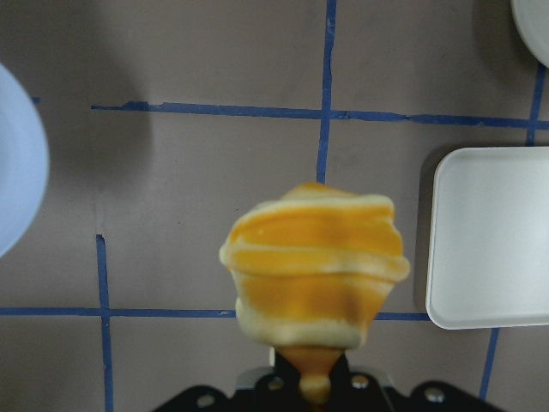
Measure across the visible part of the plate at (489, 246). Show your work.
Physical size ≈ 22.2 cm
Edge pixels: (487, 148), (487, 327)
Size in the image = 327 - 148 = 179 px
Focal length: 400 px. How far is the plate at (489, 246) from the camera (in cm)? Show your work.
Distance from the camera = focal length × physical size / size in the image = 400 × 22.2 / 179 = 49.6 cm
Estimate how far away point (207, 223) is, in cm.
44.6
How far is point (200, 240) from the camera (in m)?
0.450
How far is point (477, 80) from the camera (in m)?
0.428
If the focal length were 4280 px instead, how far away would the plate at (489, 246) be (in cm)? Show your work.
Distance from the camera = focal length × physical size / size in the image = 4280 × 22.2 / 179 = 530.8 cm
